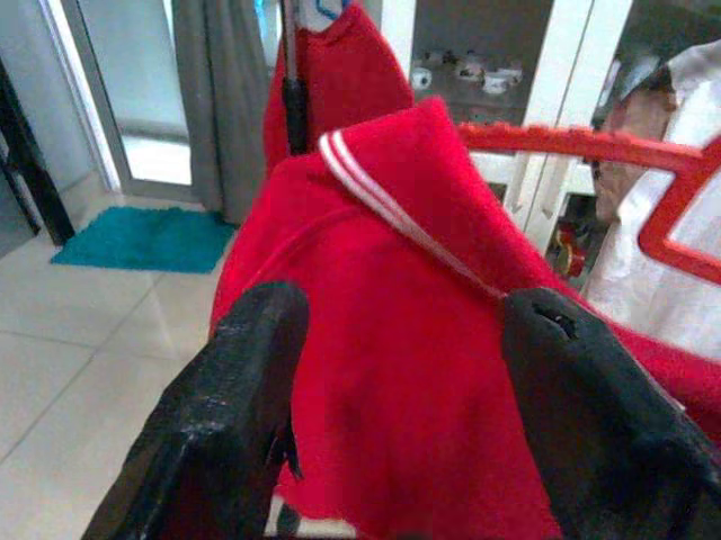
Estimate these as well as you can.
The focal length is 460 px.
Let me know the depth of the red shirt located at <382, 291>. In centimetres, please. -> 16 cm
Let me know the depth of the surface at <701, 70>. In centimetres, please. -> 47 cm
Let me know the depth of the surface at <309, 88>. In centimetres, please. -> 49 cm
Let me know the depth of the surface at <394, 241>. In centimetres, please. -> 15 cm
